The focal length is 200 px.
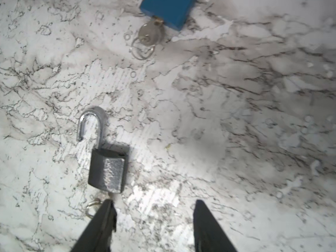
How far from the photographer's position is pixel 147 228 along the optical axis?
0.17 metres

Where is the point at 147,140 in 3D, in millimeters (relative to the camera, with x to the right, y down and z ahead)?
(-18, 10, 167)

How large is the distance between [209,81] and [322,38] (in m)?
0.08

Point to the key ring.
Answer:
(92,204)

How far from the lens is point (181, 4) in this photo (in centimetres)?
13.8

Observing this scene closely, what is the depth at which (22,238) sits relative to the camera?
0.20 meters

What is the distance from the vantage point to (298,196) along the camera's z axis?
0.15 metres

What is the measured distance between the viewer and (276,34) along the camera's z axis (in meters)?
0.14

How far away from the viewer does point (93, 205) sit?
181 millimetres

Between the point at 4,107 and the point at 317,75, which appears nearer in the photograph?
the point at 317,75

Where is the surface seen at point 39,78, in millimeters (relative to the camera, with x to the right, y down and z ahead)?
(-124, -42, 177)

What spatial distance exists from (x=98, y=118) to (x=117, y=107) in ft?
0.06

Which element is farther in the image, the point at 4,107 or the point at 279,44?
the point at 4,107

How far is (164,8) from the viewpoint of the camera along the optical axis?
14.0 cm

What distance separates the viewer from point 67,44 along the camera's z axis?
0.554 feet

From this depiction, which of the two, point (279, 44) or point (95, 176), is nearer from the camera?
point (279, 44)

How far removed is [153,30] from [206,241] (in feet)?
0.44

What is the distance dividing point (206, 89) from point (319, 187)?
101mm
